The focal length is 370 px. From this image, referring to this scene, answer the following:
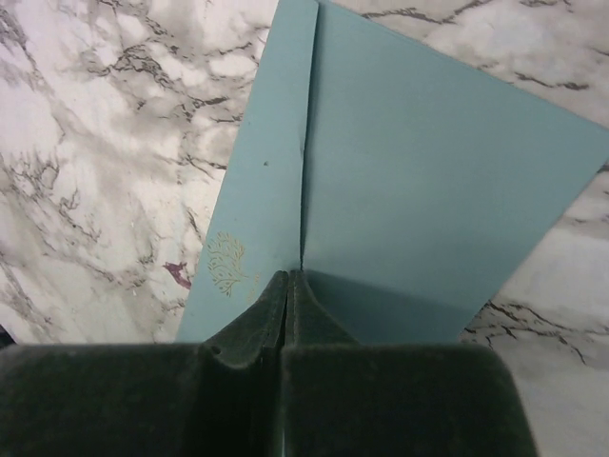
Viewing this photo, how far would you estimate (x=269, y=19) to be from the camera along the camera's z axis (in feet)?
0.439

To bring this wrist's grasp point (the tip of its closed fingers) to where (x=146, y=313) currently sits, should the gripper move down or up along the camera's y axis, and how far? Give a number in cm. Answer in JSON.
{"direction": "down", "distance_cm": 3.1}

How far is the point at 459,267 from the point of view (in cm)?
11.6

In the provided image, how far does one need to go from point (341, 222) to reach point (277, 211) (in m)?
0.030

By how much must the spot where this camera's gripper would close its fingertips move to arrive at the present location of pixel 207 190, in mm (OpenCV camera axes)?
(-40, -38, 22)

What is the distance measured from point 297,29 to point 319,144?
4.0 cm

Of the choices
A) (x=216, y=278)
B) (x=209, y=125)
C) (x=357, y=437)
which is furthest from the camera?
(x=216, y=278)

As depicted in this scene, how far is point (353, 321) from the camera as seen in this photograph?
14.1 centimetres

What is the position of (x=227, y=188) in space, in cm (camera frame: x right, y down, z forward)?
(-3.5, -1.9, 16.3)

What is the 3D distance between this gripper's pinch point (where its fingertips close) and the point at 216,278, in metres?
0.051

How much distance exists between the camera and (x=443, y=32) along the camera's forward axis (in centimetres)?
10.4

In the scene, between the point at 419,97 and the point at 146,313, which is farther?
the point at 146,313

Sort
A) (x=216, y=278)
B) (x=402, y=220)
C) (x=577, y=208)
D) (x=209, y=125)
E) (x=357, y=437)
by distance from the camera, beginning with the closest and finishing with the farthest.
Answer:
(x=357, y=437) < (x=577, y=208) < (x=402, y=220) < (x=209, y=125) < (x=216, y=278)

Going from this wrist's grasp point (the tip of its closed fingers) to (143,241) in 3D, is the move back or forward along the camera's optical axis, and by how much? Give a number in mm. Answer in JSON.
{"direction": "forward", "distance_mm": 61}

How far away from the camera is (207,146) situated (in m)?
0.165

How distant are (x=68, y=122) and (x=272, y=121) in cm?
15.8

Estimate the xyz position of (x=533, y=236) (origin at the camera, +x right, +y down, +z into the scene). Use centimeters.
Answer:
(6.3, 0.1, 10.3)

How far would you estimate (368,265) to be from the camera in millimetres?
132

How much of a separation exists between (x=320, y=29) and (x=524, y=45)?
0.062 metres

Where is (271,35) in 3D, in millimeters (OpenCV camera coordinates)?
(-13, -71, 134)

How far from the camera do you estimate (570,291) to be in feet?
0.334

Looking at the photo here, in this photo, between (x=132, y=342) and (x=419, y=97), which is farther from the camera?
(x=132, y=342)

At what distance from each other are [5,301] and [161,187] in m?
0.303

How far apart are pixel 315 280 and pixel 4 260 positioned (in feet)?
1.135

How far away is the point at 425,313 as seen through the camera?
0.126m

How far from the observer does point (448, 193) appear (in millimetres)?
111

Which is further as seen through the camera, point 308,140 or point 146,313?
point 146,313
